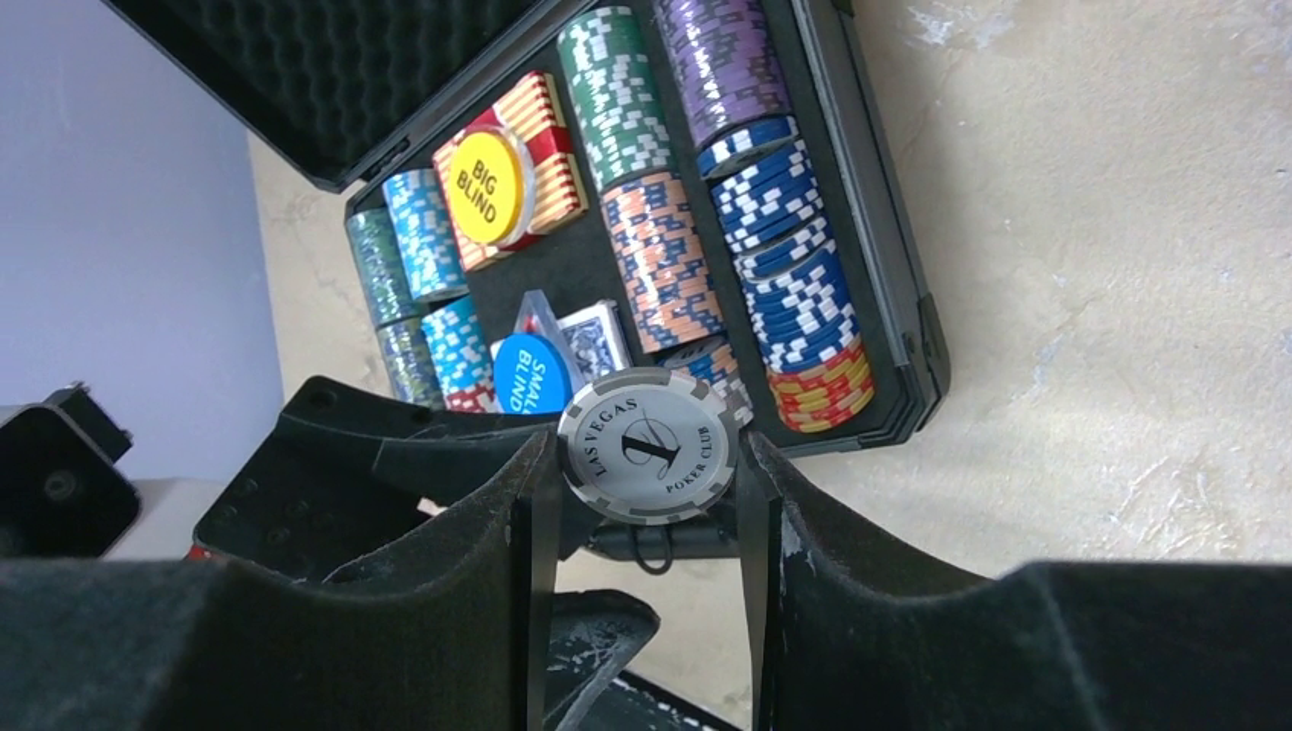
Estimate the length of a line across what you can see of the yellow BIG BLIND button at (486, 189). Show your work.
Physical span ≈ 5.0 cm
Endpoints: (486, 131), (486, 242)
Span in pixels = 242 − 131 = 111 px
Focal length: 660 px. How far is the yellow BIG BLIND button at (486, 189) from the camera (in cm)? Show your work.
Distance from the camera = focal length × physical span / span in pixels = 660 × 5.0 / 111 = 29.7 cm
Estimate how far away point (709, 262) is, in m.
0.27
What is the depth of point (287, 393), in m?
0.67
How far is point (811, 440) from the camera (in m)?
0.25
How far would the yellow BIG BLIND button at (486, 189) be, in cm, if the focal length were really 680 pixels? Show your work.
Distance from the camera = focal length × physical span / span in pixels = 680 × 5.0 / 111 = 30.6 cm
